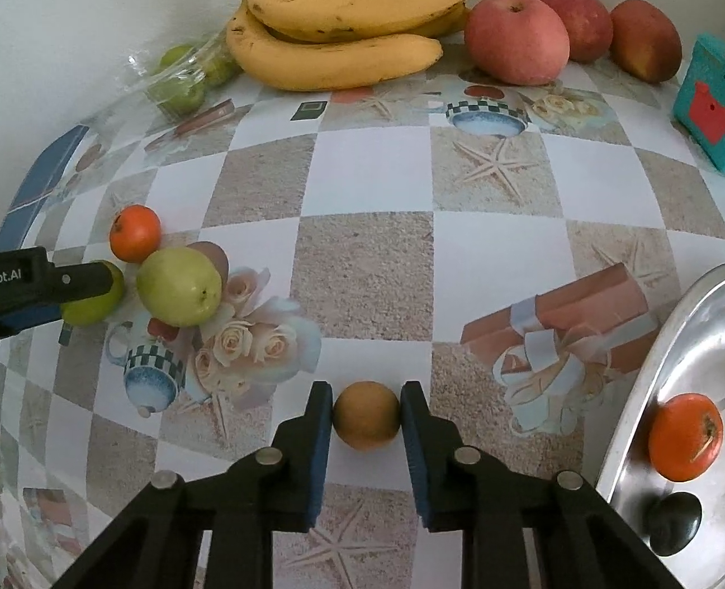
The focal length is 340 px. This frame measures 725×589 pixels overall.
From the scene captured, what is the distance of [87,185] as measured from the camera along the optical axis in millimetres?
255

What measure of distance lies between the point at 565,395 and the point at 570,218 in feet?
0.281

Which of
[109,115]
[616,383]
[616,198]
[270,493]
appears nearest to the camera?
[270,493]

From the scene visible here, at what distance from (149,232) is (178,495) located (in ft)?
0.562

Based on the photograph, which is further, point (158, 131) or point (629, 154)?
point (158, 131)

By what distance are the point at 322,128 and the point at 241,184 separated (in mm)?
62

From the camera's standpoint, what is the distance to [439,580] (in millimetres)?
100

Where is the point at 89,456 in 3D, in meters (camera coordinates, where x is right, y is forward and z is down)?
(-0.176, 0.149, 0.102)

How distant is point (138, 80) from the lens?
28.8 cm

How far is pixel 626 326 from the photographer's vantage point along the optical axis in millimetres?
121

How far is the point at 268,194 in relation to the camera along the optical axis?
0.610 feet

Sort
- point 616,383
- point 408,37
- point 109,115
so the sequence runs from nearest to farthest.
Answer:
point 616,383
point 408,37
point 109,115

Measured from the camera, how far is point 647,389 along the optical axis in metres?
0.084

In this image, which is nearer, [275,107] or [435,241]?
[435,241]

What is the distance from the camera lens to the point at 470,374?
0.131 meters

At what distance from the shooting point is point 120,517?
48 millimetres

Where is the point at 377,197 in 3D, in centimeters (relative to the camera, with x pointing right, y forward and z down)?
(0.7, 16.9, -4.9)

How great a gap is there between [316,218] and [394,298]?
0.060 meters

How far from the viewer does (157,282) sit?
0.140 metres

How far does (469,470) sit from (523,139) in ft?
0.577

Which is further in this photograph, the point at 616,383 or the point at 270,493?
the point at 616,383

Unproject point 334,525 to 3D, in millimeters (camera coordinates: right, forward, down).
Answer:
(-11, 118, 95)

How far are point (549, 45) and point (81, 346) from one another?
0.369 metres
